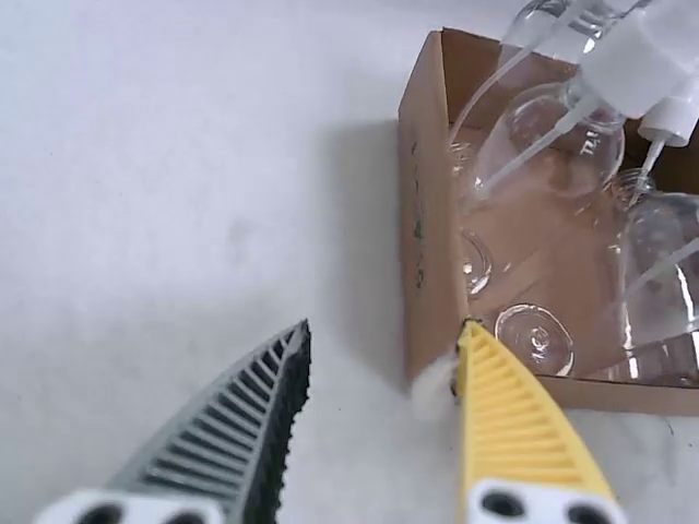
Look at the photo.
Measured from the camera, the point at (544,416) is 10.3 centimeters away.
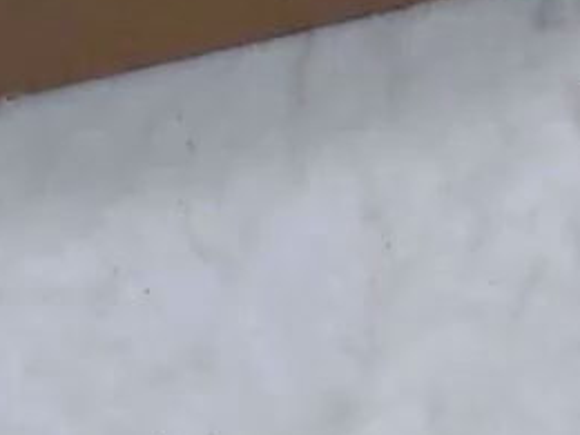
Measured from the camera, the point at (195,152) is 20.7 centimeters away.
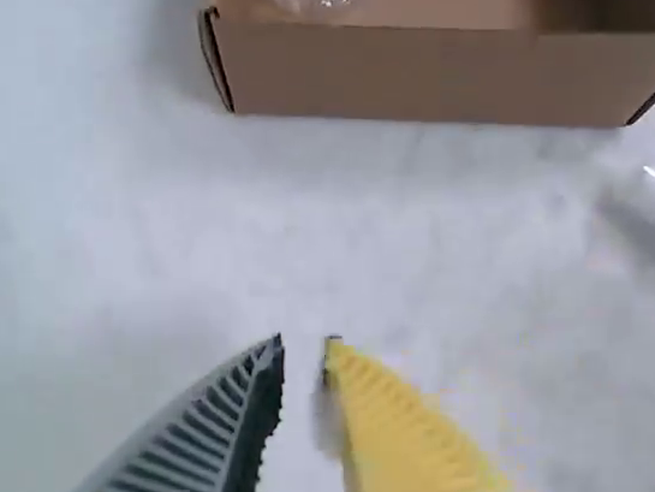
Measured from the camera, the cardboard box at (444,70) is 18.5 centimeters away.
